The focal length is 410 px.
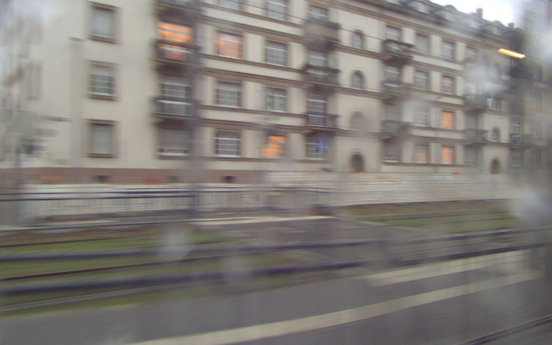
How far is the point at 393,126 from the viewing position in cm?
3502

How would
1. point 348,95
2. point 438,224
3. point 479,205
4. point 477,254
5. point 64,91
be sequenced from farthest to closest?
1. point 348,95
2. point 64,91
3. point 479,205
4. point 438,224
5. point 477,254

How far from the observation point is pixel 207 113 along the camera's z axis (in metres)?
26.1

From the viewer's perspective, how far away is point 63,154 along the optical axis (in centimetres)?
2189

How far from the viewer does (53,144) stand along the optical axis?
2164cm

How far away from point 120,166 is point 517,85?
20917 mm

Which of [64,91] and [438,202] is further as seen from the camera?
[64,91]

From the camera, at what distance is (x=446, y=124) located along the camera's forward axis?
38664mm

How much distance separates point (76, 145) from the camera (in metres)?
22.0

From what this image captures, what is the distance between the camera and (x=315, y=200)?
16.7 meters

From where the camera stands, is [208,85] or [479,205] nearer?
[479,205]

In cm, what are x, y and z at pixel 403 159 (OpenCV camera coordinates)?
(1104, -106, 3519)

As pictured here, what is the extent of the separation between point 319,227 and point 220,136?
12255 mm

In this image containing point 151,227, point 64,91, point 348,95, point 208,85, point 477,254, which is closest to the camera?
point 477,254

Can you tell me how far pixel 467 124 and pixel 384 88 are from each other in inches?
481

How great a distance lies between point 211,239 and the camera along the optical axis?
358 inches

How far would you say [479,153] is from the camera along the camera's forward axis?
4082 cm

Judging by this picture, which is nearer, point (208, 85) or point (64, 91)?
point (64, 91)

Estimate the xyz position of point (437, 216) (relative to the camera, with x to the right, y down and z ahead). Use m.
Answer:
(5.60, 1.47, 14.18)

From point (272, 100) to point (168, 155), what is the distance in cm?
1285

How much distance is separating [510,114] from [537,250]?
10.4ft

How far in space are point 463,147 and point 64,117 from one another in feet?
114

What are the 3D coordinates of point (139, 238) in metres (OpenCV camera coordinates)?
(-3.02, 1.40, 9.00)
